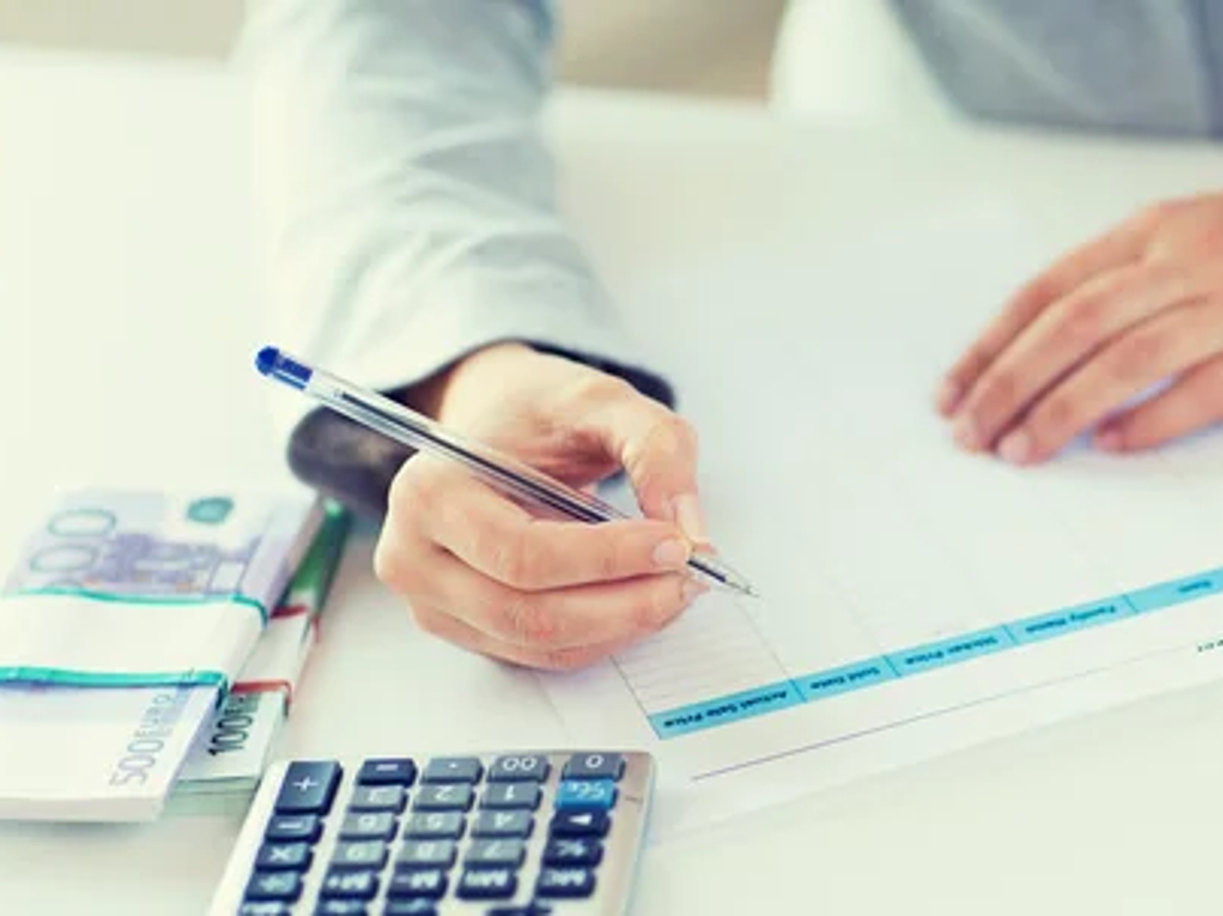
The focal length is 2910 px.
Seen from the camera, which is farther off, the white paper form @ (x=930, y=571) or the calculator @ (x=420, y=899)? The white paper form
